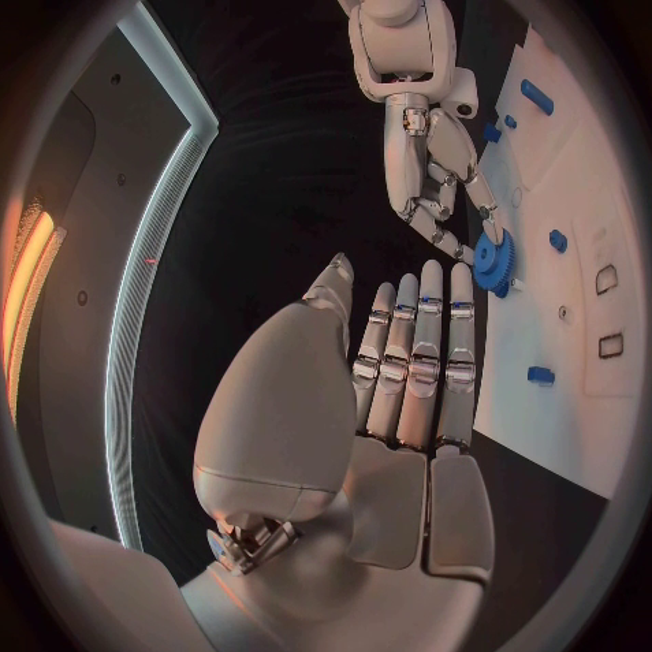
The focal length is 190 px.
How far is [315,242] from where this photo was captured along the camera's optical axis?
726 mm

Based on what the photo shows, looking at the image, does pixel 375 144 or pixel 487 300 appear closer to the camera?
pixel 487 300

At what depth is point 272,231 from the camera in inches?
30.90

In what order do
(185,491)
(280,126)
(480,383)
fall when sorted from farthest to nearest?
(280,126) > (185,491) > (480,383)

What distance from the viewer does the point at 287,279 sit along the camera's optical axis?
72.6cm

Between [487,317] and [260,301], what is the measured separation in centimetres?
73.2

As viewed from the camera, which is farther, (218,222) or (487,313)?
(218,222)

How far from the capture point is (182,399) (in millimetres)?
755

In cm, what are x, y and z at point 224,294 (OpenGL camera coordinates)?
(-46.7, 11.6, -78.7)

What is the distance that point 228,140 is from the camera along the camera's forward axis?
1.086 metres

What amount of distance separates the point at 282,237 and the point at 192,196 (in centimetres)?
93.9

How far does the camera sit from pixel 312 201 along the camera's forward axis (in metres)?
0.766

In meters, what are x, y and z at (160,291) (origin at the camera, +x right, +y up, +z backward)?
(-1.067, 0.177, -0.920)

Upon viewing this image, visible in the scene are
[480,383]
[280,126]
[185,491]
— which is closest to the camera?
[480,383]

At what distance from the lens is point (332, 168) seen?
0.778m

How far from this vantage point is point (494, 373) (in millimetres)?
192

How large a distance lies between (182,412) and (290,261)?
80.7cm

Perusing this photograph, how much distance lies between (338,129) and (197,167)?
1.131 metres

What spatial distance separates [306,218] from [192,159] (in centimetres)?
120.3

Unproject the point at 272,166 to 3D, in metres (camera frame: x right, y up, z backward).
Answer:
(-0.300, 0.717, -0.879)

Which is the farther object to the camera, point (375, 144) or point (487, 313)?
point (375, 144)

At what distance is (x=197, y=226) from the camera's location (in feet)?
3.063

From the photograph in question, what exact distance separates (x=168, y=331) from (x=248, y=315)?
58.1 centimetres
